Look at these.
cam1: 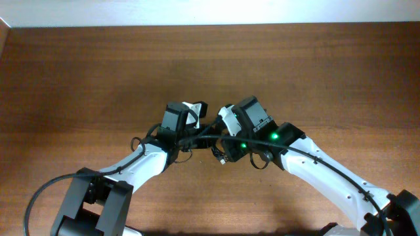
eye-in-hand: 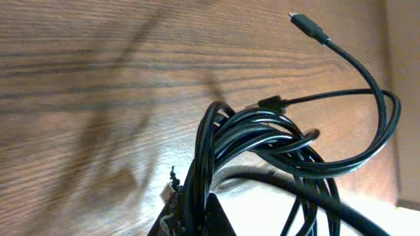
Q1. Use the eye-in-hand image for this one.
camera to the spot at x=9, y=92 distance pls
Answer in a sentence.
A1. Along the camera's viewing axis, the spot at x=9, y=92 is 4.2 inches out.

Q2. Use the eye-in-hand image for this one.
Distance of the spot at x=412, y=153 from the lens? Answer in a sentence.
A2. Seen from the camera, the spot at x=412, y=153 lies at a depth of 27.9 inches.

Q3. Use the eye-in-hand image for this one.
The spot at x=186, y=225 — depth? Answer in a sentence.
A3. The distance between the lens and the spot at x=186, y=225 is 3.0 inches.

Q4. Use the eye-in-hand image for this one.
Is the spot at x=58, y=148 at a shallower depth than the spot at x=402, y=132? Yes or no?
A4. Yes.

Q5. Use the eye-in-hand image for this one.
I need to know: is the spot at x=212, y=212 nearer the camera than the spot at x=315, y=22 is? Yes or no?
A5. Yes.

